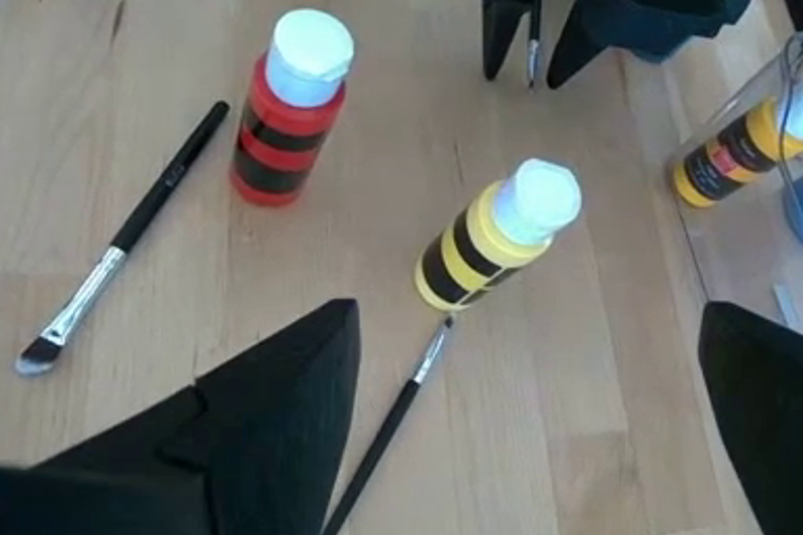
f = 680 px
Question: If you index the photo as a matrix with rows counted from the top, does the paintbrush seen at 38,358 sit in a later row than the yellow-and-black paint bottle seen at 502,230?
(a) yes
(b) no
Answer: (a) yes

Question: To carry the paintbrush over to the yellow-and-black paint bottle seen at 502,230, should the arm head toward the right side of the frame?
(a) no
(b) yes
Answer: (b) yes

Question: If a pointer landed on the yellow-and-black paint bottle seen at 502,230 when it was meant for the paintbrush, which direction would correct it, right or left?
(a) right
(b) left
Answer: (b) left

